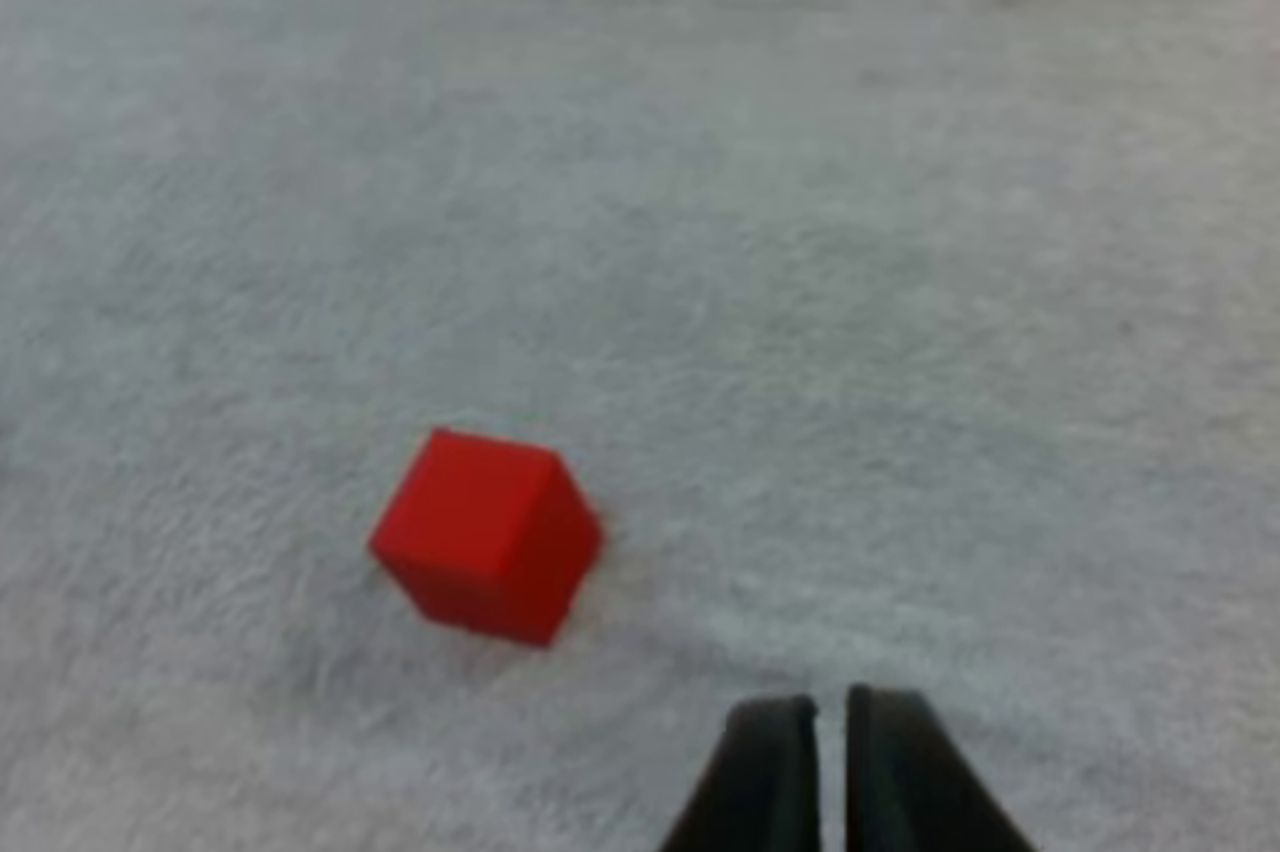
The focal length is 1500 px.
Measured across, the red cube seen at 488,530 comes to 5 cm.
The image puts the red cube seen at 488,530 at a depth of 35 cm.
